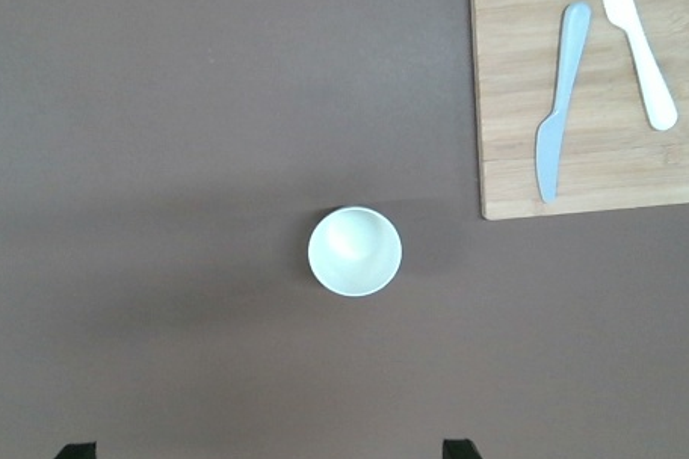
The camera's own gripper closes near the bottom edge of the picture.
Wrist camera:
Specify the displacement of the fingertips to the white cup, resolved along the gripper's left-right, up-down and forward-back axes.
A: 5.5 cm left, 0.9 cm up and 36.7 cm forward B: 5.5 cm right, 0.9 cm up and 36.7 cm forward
B
